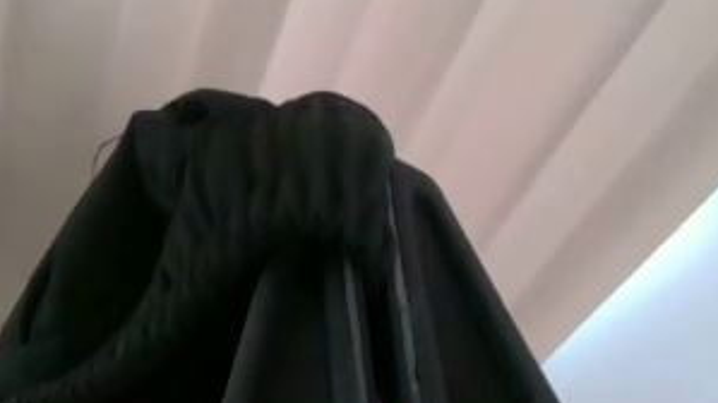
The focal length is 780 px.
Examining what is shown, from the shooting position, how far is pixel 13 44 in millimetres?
754

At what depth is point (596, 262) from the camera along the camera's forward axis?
1101mm

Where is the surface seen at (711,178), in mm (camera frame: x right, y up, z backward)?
(427, 26, -971)

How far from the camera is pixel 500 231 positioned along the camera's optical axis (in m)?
1.03

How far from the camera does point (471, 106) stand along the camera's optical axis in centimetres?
84.7

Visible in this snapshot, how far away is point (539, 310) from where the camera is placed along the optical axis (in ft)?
3.88

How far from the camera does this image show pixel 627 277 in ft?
3.71

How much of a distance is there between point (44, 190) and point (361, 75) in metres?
0.40

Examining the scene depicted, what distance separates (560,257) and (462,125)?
318mm

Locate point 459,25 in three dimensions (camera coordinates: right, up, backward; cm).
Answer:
(9.9, 17.2, -77.7)

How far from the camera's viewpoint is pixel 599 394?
3.939 ft

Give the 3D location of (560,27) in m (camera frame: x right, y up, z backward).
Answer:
(0.200, 0.172, -0.791)

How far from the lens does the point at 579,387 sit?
1.24 meters

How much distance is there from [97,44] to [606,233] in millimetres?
685

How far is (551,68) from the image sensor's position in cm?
82.7
